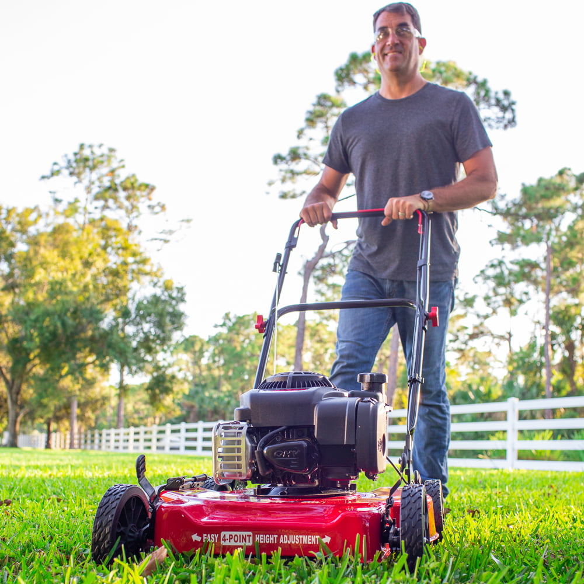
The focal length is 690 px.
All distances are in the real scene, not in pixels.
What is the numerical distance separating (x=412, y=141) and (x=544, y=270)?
22477 millimetres

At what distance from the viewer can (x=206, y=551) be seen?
1.94 meters

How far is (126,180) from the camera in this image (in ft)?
90.8

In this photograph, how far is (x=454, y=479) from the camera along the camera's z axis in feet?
17.4

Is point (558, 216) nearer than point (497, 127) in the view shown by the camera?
No

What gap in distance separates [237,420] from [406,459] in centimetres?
56

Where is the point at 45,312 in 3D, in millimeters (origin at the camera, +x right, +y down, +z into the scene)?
(-7944, 650, 22328)

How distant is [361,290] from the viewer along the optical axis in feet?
10.3

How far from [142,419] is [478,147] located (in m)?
53.2

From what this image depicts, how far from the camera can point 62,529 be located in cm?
249

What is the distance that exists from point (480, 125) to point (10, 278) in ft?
78.9

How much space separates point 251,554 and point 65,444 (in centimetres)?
3875

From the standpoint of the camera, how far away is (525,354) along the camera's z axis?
19.5 m

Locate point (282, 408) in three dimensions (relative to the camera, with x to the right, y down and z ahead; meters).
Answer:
(-0.03, 0.36, 2.12)

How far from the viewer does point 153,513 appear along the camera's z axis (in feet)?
6.86

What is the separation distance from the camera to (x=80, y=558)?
210 cm

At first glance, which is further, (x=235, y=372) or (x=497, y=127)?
(x=235, y=372)

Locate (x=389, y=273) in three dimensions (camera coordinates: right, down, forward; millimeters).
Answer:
(440, -85, 3109)

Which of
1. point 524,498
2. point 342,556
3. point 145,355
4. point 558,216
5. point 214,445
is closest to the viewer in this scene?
point 342,556

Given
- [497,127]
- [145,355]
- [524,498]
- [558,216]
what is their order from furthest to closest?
1. [145,355]
2. [558,216]
3. [497,127]
4. [524,498]

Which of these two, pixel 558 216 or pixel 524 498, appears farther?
pixel 558 216

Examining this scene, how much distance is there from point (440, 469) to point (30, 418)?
1450 inches

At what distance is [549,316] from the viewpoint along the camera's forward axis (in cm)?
2105
